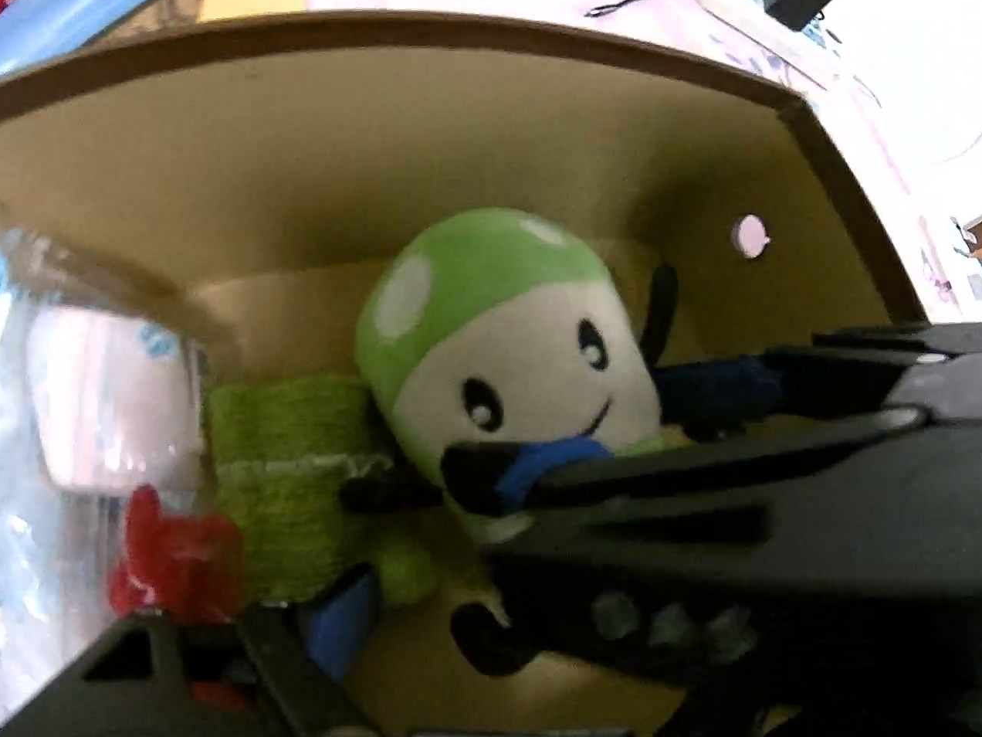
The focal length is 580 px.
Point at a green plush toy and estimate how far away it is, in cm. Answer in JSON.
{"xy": [497, 331], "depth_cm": 14.5}
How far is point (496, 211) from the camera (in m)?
0.16
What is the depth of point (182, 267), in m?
0.17
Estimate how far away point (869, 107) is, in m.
0.46
